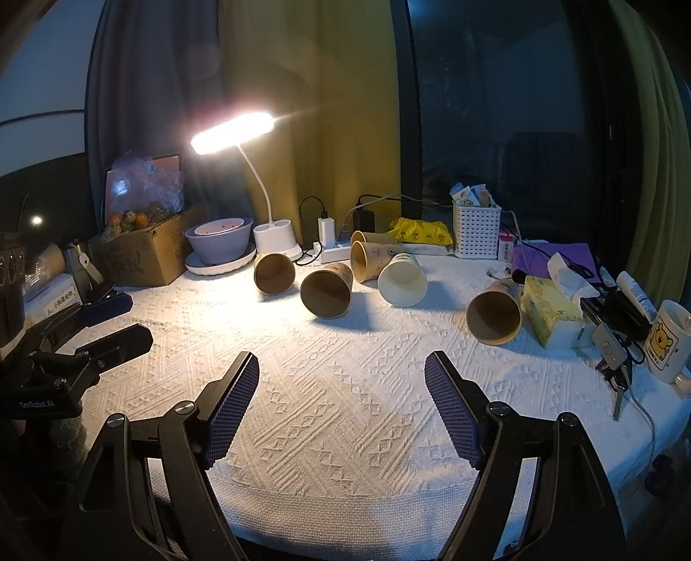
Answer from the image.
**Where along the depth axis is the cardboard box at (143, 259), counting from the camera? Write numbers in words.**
forty-five centimetres

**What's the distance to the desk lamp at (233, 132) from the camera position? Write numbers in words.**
thirty-eight centimetres

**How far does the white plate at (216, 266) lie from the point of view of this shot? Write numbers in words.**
fifty centimetres

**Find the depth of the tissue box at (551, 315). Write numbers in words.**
twenty-five centimetres

